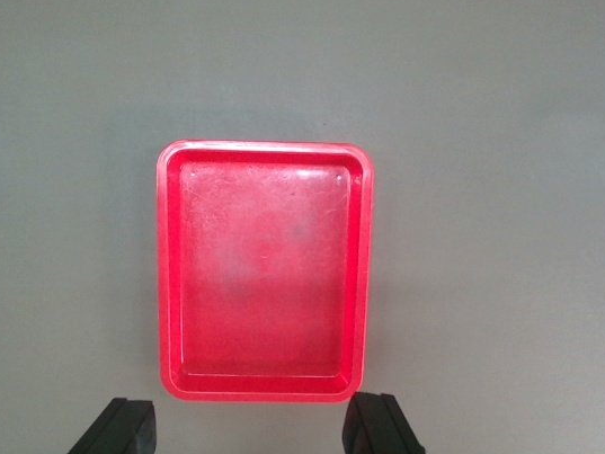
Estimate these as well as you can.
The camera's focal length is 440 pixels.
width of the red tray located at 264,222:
265 mm
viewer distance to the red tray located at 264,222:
568 mm
